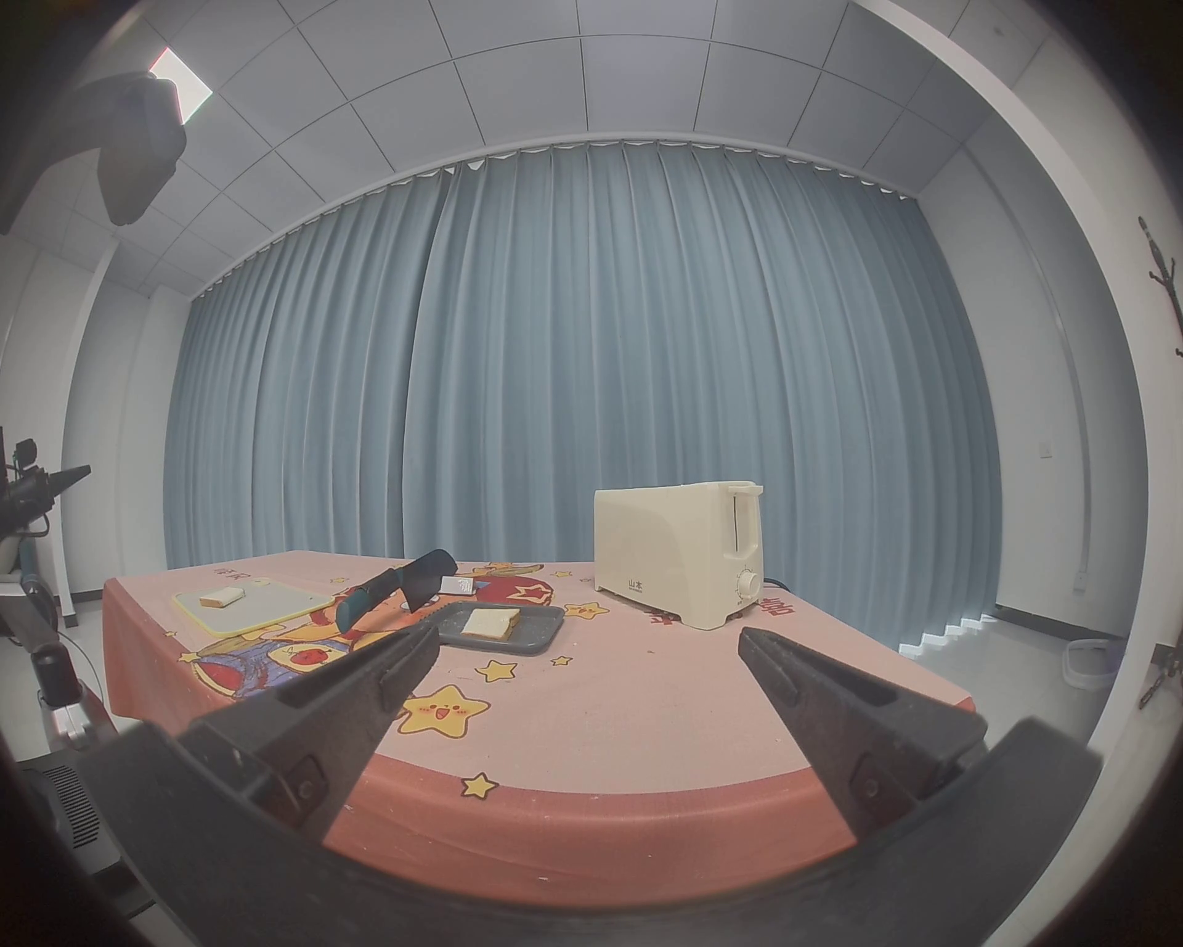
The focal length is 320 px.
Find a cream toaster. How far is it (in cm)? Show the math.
Pixel: (684, 550)
Opposite edges: (678, 485), (678, 615)
Size in pixels = 615 - 485 = 130 px
Physical size ~ 14.9 cm
Distance from the camera = focal length * physical size / size in pixels = 320 * 14.9 / 130 = 36.7 cm
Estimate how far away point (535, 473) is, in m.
1.223
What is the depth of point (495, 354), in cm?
126.7
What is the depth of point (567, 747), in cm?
16.1
